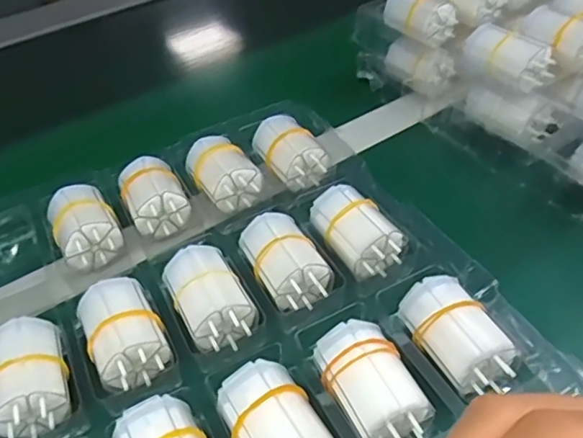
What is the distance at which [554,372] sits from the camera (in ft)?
0.95

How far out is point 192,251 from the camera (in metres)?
0.34

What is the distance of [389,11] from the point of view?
0.50 meters

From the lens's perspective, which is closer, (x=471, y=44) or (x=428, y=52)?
(x=471, y=44)

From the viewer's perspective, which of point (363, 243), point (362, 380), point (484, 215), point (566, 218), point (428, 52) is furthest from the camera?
point (428, 52)

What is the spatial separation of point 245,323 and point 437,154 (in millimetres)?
224

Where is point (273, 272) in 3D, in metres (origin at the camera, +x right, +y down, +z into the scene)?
(-0.011, 0.031, 0.336)

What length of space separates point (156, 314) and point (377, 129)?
0.862 feet

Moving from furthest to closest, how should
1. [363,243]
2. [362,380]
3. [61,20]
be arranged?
[61,20]
[363,243]
[362,380]

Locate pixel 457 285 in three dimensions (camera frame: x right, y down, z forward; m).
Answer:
(0.091, 0.036, 0.313)

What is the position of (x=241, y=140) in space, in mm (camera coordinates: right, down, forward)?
(-39, -61, 444)

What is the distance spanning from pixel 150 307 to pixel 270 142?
15.7 centimetres

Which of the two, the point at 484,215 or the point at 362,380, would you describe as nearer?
the point at 362,380

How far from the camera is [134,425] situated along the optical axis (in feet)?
0.87

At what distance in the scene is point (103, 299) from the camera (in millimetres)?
322

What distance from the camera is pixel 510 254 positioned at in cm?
41.9

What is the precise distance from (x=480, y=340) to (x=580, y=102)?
0.633ft

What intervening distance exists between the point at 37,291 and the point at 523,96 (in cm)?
36.2

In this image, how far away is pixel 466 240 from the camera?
0.44 metres

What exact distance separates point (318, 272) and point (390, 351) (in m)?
0.07

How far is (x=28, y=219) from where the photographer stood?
0.40 m

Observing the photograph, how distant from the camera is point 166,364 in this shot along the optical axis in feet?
1.05

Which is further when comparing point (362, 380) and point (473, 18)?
point (473, 18)
